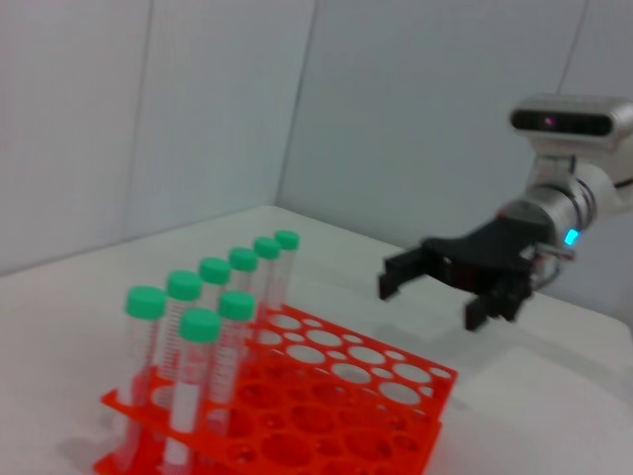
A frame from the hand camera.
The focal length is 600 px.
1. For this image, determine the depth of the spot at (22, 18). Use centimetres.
Maybe 50cm.
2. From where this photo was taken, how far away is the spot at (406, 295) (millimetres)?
772mm or so.
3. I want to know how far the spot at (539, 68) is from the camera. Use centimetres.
Somewhere near 86cm.
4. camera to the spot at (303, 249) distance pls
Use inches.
Looks like 33in.
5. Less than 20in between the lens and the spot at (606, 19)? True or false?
false
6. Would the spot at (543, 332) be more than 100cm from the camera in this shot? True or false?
false
